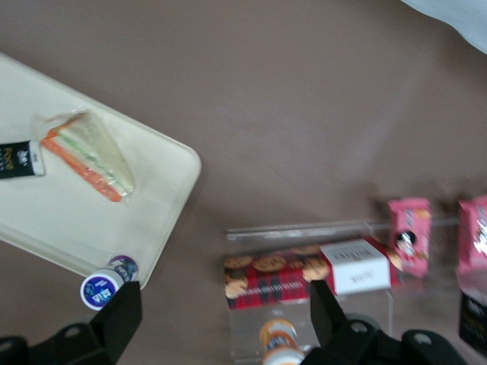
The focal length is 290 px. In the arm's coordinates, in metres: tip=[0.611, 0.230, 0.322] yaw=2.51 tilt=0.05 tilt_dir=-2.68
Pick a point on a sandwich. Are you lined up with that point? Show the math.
Sandwich: at (89, 155)
Spot straight below the gripper: (237, 198)
Gap right in the picture ≈ -0.198 m
Gap up in the picture ≈ 0.074 m
Picture right, in the arm's axes = (cos(yaw), sin(yaw)) = (cos(2.51), sin(2.51)) = (-0.807, 0.590)
Picture up, in the arm's axes = (-sin(yaw), cos(yaw)) = (-0.590, -0.807)
Move = gap right × picture right + gap up × picture up = -0.198 × (-0.807, 0.590) + 0.074 × (-0.590, -0.807) = (0.116, -0.177) m
Goal = tip + move = (0.611, 0.230) + (0.116, -0.177) = (0.727, 0.053) m
Distance to move = √(0.116² + (-0.177)²) = 0.212 m
Lined up (within 0.02 m)? 0.212 ≥ 0.02, so no
